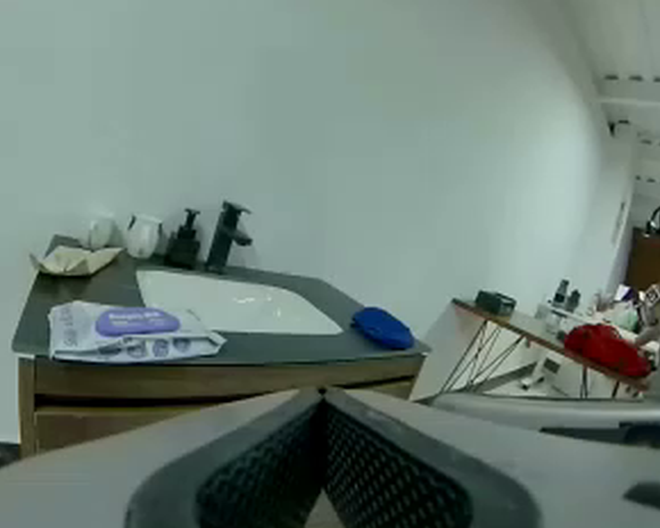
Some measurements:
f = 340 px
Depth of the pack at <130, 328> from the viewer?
39.2 cm

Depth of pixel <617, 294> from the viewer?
405.2 cm

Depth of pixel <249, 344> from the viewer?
54.9 cm

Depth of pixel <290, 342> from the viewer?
61.0 cm

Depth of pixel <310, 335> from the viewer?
67.1 cm

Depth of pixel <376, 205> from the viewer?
119.9 cm

